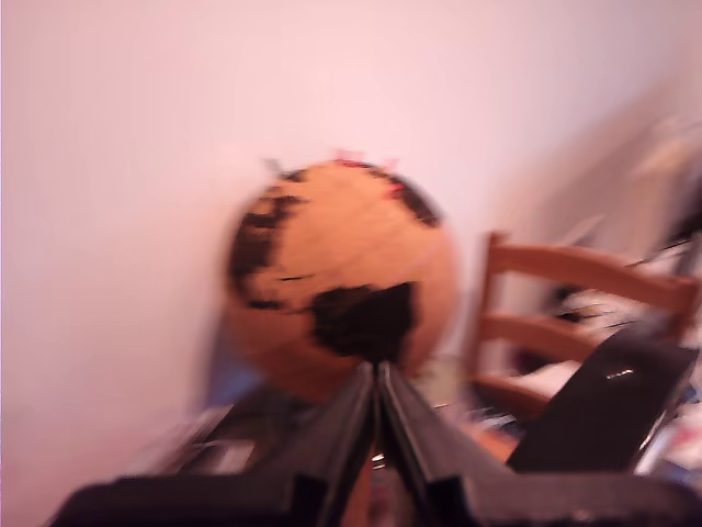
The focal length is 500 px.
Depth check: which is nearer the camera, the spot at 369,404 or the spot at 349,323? The closer one is the spot at 369,404.
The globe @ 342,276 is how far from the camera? That's 16.6 inches.
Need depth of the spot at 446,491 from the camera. Estimated at 2.5 inches.
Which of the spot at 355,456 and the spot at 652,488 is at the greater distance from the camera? I think the spot at 355,456.
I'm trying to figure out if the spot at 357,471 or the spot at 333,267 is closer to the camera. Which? The closer one is the spot at 357,471.
